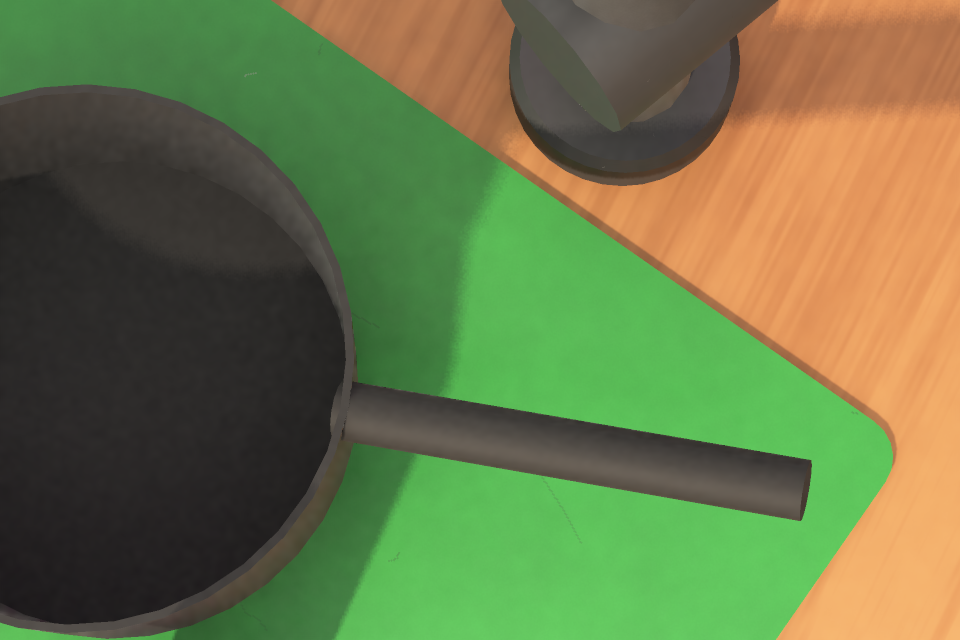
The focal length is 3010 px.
How far away from the viewer does the spot at 203,126 sit (metres)? -> 1.106m
What's the camera's distance to the spot at 840,566 (metres)? -> 1.191m
For this image, determine the depth of the spot at 391,360. Report lengths in metres. -> 1.201m
Not the pixel distance, the real one: how far is the spot at 391,360 from the spot at 840,566 (metres)? -> 0.196m
In this picture, how far from the camera is the spot at 597,247 (metres)? -> 1.207m
Compute the depth of the spot at 2,608 in camera coordinates. Report lengths in metres. -> 1.148m
